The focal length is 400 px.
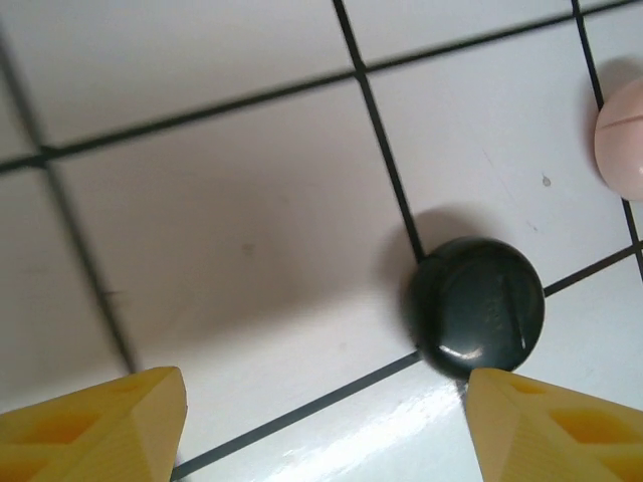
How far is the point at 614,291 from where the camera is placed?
6.56 inches

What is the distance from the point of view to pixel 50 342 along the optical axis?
0.11 m

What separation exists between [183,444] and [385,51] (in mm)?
144

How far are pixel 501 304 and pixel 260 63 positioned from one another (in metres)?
0.11

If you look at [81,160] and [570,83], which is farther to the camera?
[570,83]

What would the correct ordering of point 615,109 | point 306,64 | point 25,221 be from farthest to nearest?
point 615,109 → point 306,64 → point 25,221

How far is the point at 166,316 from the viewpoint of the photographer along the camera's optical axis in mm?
119

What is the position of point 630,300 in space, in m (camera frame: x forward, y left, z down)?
(0.169, -0.134, 0.025)

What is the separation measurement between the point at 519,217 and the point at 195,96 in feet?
0.41

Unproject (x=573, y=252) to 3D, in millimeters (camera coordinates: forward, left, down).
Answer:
(160, -103, 4)

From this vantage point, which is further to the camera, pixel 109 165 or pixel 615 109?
pixel 615 109

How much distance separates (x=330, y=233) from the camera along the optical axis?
0.434 feet

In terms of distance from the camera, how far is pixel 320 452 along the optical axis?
5.23 inches

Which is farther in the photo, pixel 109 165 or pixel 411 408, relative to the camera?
pixel 411 408

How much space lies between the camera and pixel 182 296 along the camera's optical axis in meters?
0.12

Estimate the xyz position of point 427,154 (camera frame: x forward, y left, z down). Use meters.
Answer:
(0.141, -0.038, -0.032)

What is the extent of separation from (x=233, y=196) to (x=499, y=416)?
0.300ft

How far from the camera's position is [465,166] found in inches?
5.74

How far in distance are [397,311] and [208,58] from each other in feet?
0.34

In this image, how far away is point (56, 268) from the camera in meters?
0.11

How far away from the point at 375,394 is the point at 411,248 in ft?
0.17

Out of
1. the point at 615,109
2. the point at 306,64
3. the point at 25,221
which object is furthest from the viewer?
the point at 615,109

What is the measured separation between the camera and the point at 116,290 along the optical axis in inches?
4.53
